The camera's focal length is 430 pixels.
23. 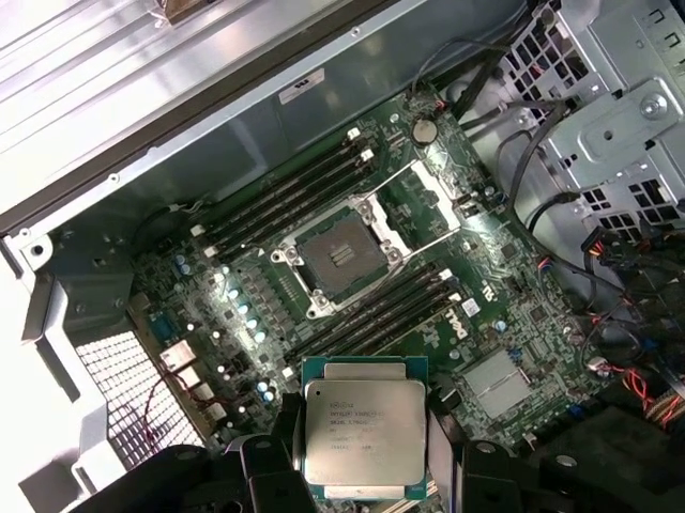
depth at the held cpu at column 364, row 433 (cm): 14.6
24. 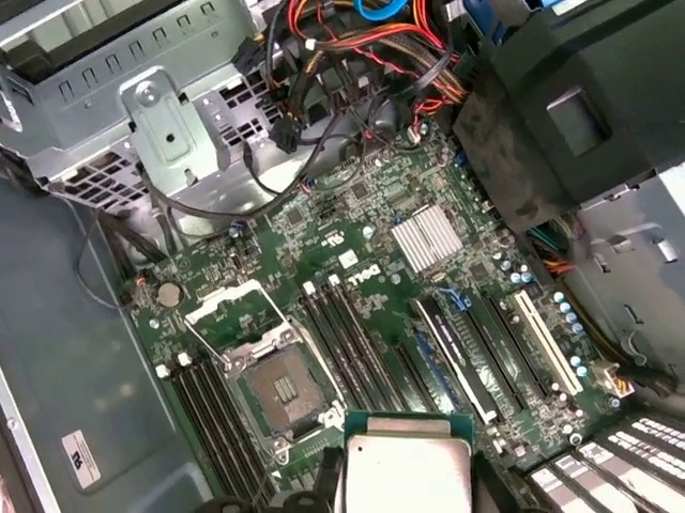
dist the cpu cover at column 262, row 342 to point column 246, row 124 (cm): 17.8
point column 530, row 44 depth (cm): 22.3
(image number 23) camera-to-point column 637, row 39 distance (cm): 27.7
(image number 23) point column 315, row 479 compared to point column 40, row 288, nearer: point column 315, row 479
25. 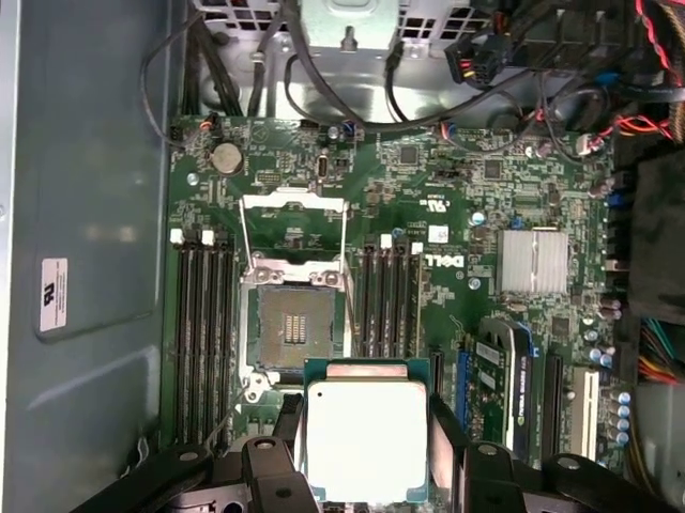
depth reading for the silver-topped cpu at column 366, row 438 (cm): 14.3
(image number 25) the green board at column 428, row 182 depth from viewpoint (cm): 29.0
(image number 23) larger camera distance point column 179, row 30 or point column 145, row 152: point column 179, row 30
